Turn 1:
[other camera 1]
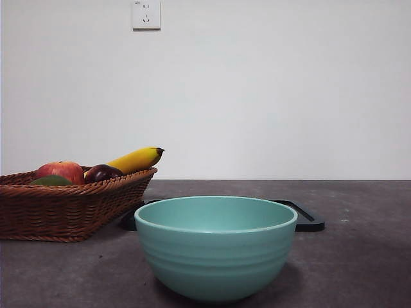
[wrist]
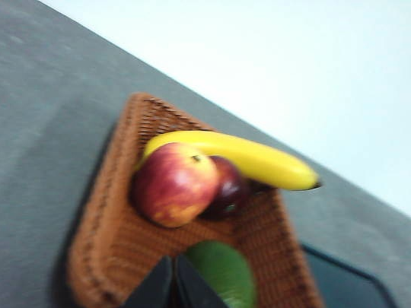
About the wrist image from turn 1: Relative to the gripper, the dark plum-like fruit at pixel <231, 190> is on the right.
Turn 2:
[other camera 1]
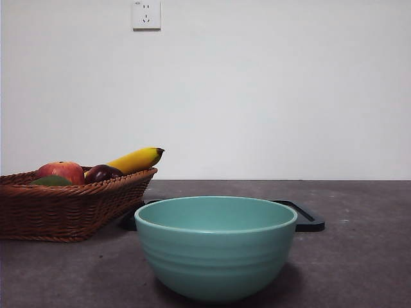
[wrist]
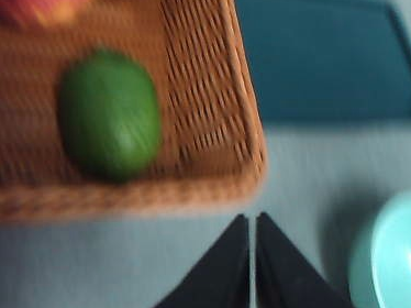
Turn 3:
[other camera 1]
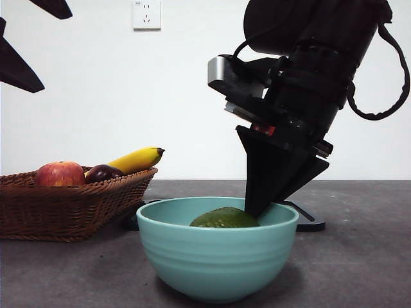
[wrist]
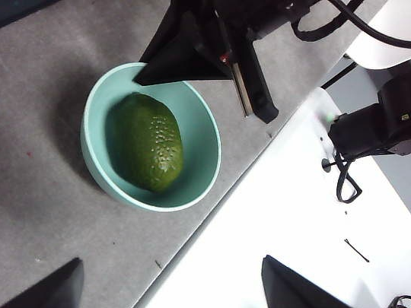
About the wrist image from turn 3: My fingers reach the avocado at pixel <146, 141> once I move 0.02 m left, 0.01 m up and 0.15 m forward.
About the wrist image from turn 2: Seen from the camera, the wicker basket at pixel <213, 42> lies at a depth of 0.35 m.
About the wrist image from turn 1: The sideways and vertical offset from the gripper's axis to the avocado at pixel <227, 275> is 0.04 m right and 0.07 m down.
